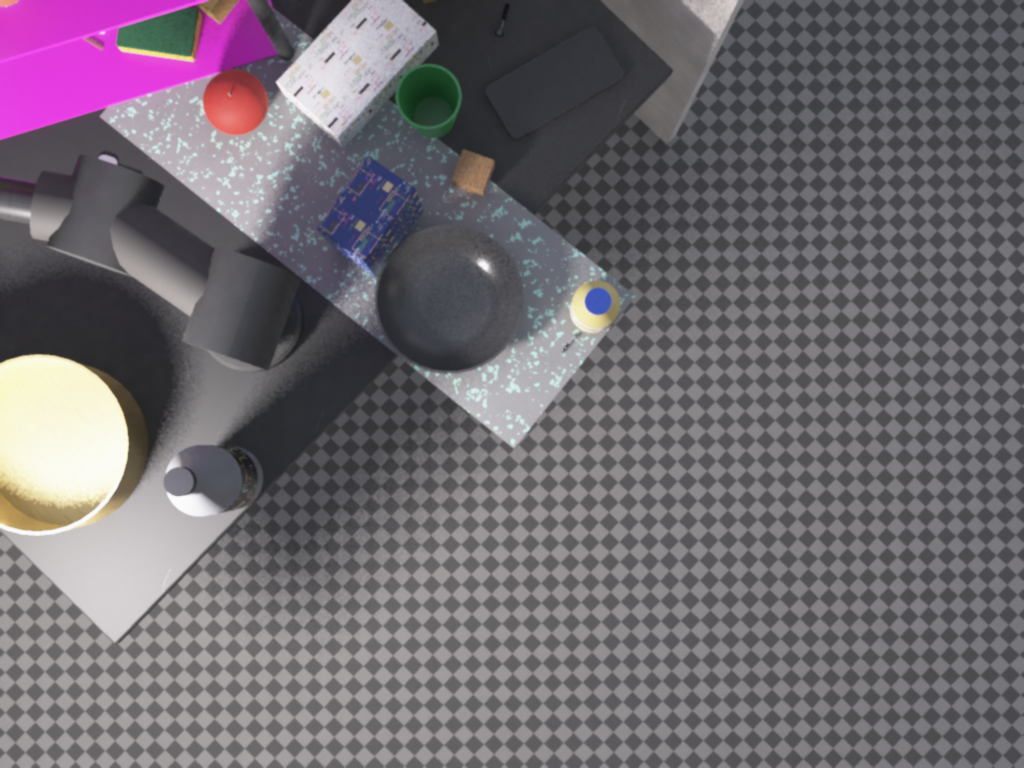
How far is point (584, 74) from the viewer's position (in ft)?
6.308

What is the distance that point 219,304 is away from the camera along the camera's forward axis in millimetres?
1604

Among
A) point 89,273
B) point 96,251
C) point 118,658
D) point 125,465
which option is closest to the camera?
point 96,251

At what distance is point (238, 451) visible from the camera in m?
1.833

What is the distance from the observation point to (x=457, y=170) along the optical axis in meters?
1.886

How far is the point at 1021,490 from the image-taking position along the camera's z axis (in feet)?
8.563

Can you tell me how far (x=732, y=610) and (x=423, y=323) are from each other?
93.6 cm

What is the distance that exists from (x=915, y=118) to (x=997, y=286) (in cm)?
30.5

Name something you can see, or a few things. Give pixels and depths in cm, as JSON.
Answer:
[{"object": "bottle", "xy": [595, 306], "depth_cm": 180.4}, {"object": "box", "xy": [371, 216], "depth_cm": 175.8}]

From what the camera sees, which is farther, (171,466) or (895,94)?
(895,94)

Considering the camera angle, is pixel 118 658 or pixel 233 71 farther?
pixel 118 658

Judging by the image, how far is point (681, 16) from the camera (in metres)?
2.017

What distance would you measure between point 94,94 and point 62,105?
4.0 centimetres

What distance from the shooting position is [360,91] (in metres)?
1.863

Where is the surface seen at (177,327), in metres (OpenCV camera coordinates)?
(-0.397, -0.067, 1.917)

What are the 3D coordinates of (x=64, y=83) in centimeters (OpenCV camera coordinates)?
(-53.3, -35.8, 192.3)

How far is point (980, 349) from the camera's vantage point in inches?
103.17

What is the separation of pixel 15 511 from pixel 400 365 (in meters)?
0.852
